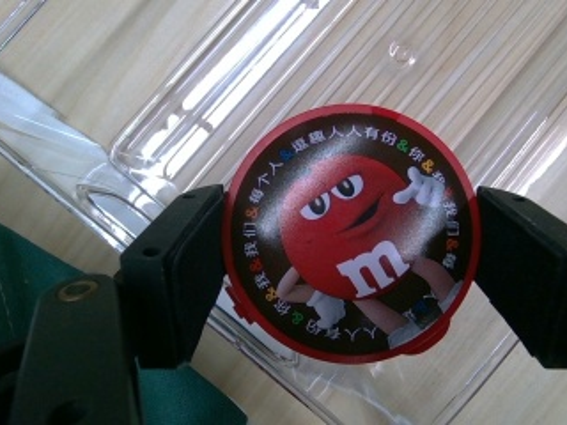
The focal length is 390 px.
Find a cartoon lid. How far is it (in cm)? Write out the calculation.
Position in the image: (351, 225)
Edge pixels: (351, 105), (351, 362)
Size in the image = 362 - 105 = 257 px
True size: about 5.6 cm
Depth = focal length * true size / size in the image = 390 * 5.6 / 257 = 8.5 cm
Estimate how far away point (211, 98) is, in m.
0.182
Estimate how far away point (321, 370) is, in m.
0.178
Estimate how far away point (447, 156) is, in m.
0.087
